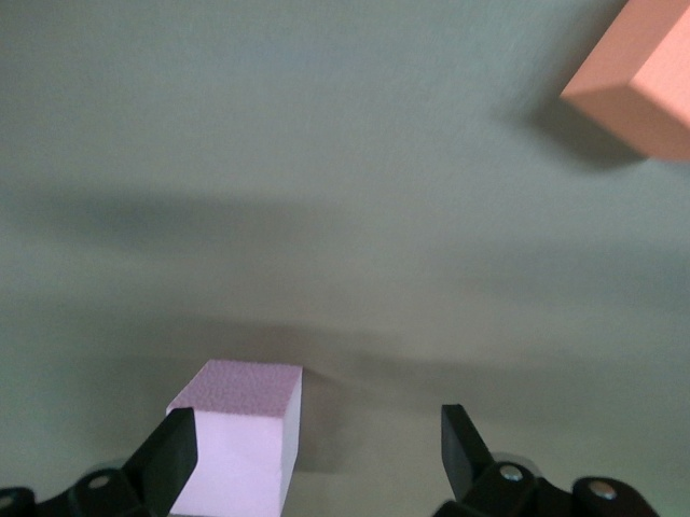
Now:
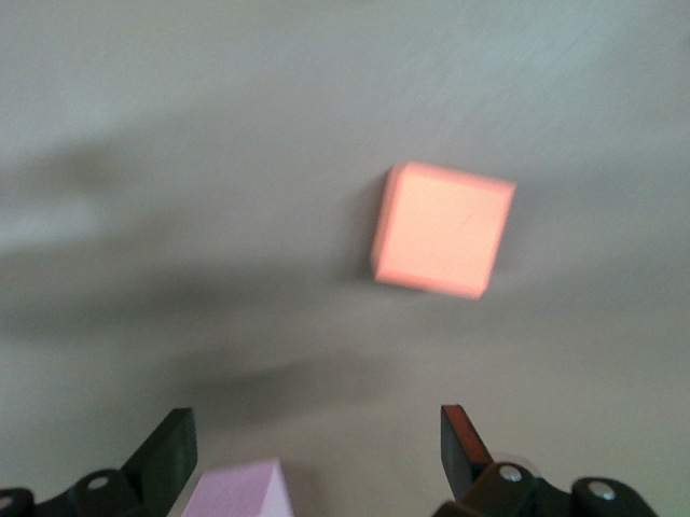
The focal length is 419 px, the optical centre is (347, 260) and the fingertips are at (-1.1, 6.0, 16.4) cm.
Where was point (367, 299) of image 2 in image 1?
[530, 168]
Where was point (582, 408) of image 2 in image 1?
out of view
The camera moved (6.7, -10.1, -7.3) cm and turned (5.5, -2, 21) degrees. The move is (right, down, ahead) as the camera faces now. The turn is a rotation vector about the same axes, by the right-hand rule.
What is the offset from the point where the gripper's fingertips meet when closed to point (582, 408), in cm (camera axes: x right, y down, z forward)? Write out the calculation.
Match in image 1: out of view, so can't triangulate
Depth ≈ 30.3 cm
Right of the camera ≈ 17.2 cm
Down from the camera ≈ 10.9 cm
Offset = (right, down, depth) − fingertips = (17.2, 10.9, 30.3) − (-1.1, 6.0, 16.4) = (18.3, 4.9, 13.9) cm
Would the fingertips close on that exact spot? no
